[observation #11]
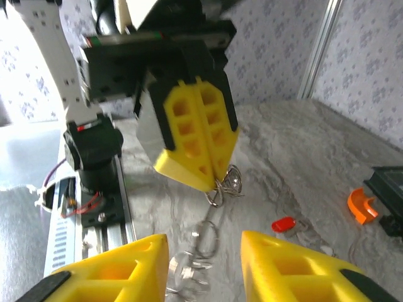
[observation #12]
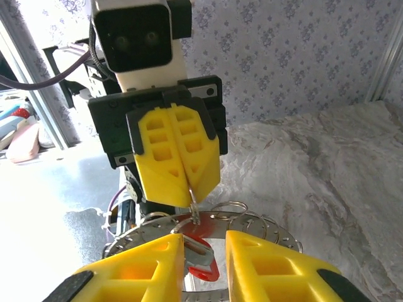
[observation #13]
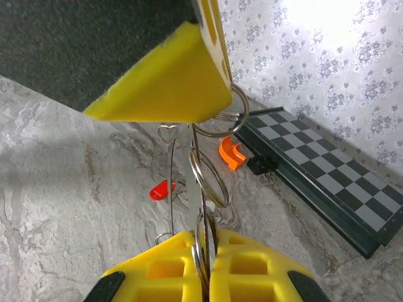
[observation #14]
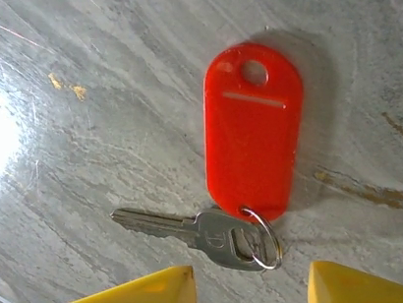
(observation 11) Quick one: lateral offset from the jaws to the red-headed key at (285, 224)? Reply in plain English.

About 14.6 centimetres to the right, I think.

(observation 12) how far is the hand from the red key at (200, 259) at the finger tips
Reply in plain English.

My estimate: 4.1 centimetres.

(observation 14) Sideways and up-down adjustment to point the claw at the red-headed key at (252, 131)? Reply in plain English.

Adjust 0.0 centimetres to the left and 3.6 centimetres up.

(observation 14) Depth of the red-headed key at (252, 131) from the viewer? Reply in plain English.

I'd say 8.7 centimetres.

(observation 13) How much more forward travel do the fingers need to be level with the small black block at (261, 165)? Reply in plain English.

34.7 centimetres more.

